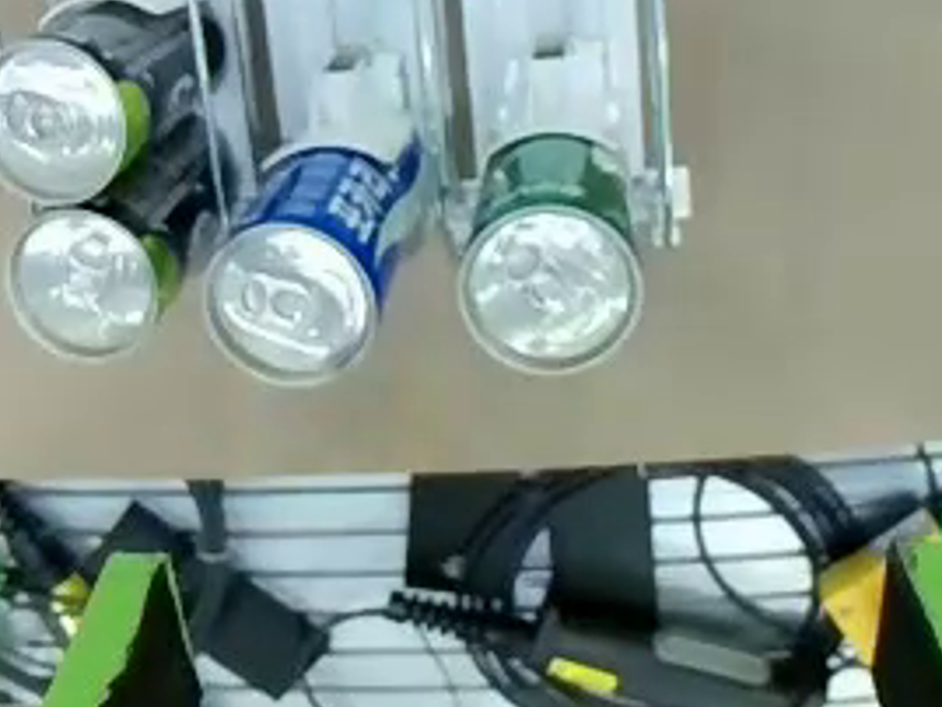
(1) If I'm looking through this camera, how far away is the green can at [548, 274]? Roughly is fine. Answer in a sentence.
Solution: From the look of it, the green can at [548, 274] is 36 cm from the camera.
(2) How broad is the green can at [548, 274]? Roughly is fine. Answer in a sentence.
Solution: From the image, the width of the green can at [548, 274] is estimated at 5 cm.
